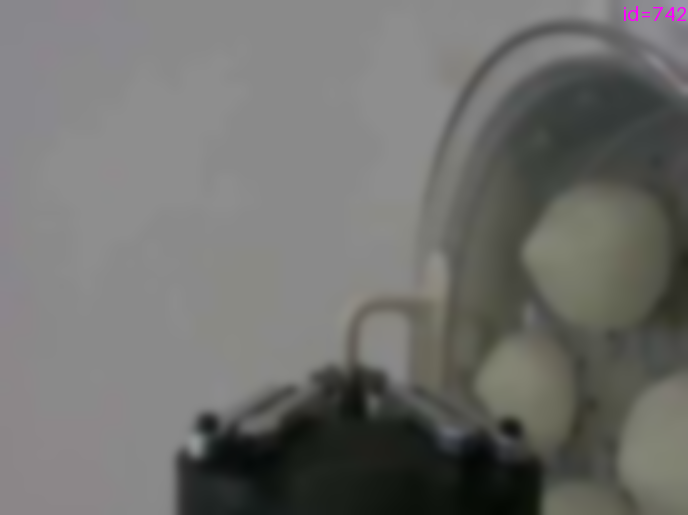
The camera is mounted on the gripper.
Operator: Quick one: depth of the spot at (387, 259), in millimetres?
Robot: About 546 millimeters from the camera.
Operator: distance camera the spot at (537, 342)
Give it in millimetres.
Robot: Somewhere near 295 millimeters.
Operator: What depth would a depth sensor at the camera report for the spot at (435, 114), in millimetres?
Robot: The camera is 541 millimeters from the spot at (435, 114).
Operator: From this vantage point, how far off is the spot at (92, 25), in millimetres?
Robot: About 503 millimeters.
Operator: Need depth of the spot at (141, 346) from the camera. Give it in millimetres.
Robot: It's 521 millimeters away.
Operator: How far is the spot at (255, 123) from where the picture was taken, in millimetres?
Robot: I'd estimate 524 millimeters.
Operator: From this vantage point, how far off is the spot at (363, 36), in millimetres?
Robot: Somewhere near 531 millimeters.
